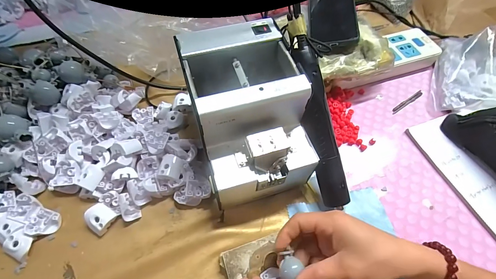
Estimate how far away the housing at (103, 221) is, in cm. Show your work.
Edge pixels: (108, 207), (91, 230)
True span ≈ 3.7 cm
Span in pixels = sqrt((108 - 91)^2 + (230 - 207)^2) = 29 px
Focal length ≈ 260 px
Distance = focal length * true span / span in pixels = 260 * 3.7 / 29 = 33.2 cm
